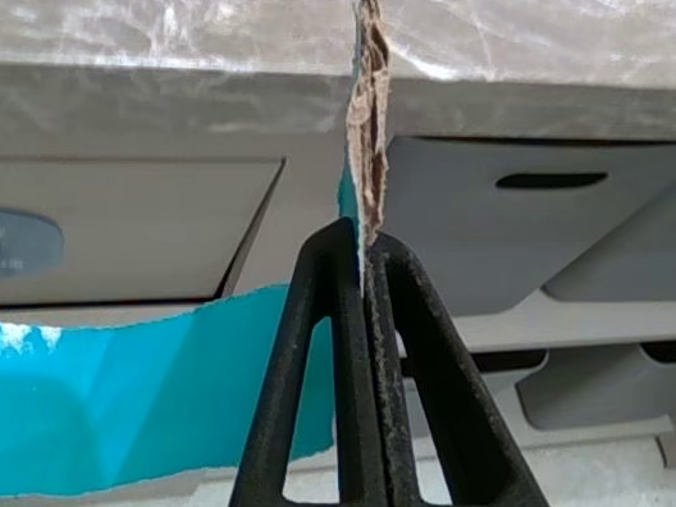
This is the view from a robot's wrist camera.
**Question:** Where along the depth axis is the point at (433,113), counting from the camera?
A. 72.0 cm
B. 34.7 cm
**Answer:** B

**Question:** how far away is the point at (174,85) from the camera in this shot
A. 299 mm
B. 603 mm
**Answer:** A

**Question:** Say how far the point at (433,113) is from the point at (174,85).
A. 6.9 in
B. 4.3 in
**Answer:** B

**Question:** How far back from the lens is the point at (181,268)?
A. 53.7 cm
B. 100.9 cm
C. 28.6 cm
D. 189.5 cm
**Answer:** A

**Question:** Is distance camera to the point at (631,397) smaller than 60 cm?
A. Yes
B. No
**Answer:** B

